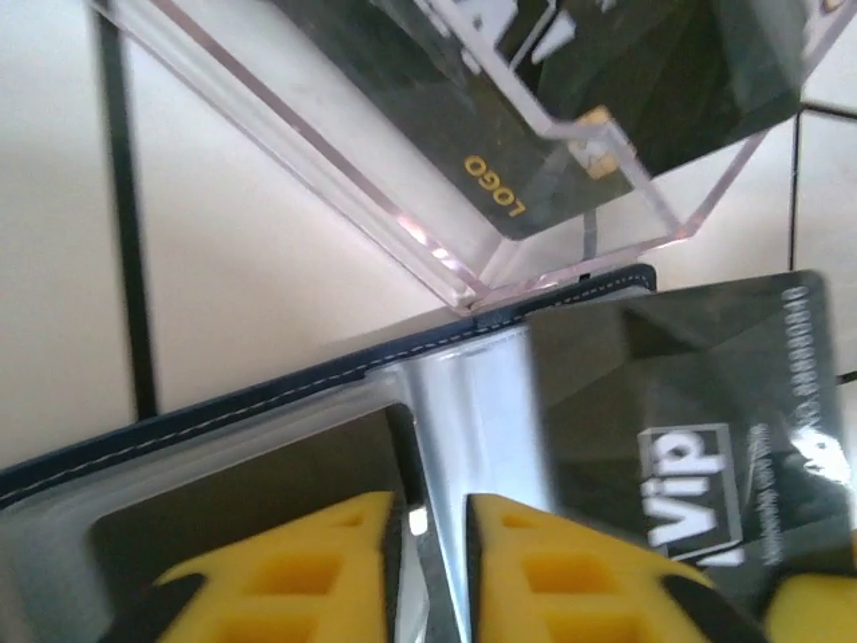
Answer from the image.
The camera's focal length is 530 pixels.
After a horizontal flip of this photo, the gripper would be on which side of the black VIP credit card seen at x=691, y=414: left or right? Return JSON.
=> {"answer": "right"}
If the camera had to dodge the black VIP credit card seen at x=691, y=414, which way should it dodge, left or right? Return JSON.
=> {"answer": "left"}
